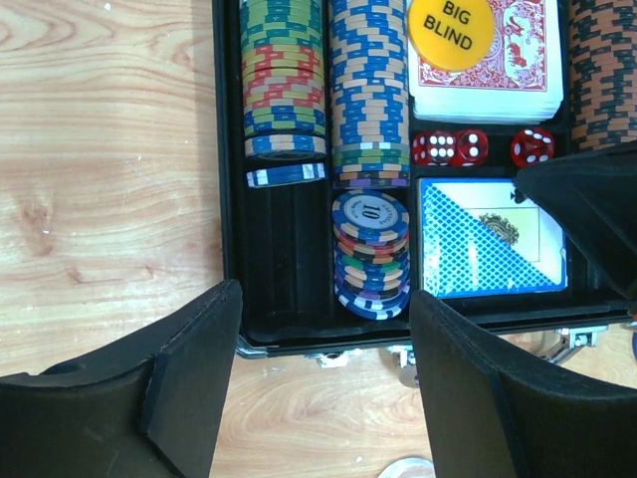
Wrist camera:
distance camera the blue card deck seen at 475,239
~23.3 centimeters
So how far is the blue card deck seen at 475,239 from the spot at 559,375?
~16.6 centimeters
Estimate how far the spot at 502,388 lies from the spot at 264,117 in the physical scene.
~15.8 centimeters
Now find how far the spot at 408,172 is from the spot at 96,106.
~16.3 centimeters
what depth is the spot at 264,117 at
~19.5 centimeters
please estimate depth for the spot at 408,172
~21.3 centimeters
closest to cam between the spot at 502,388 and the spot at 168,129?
the spot at 502,388
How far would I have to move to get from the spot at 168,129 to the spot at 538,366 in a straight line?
~20.9 centimeters
